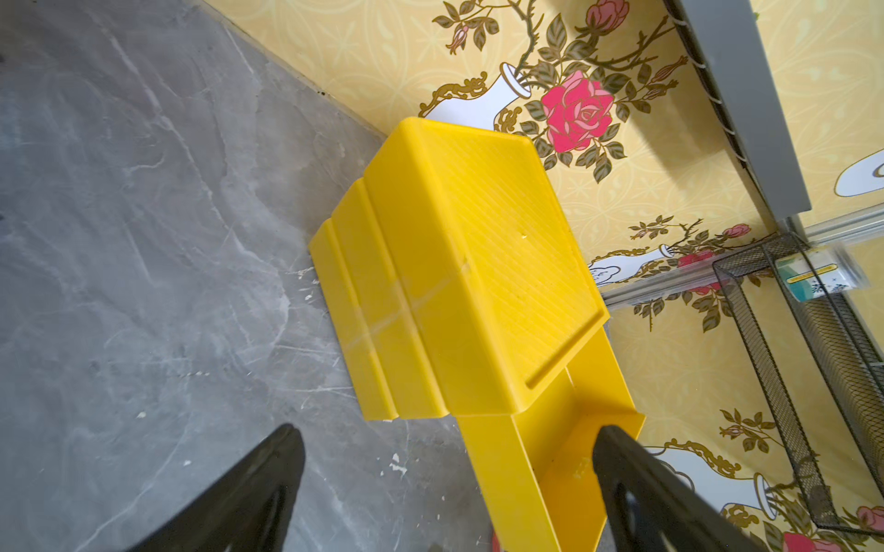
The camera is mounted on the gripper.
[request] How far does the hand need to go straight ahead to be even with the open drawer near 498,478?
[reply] 0.072 m
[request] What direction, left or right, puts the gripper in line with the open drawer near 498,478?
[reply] right
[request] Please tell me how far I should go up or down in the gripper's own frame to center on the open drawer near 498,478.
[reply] down 0.139 m
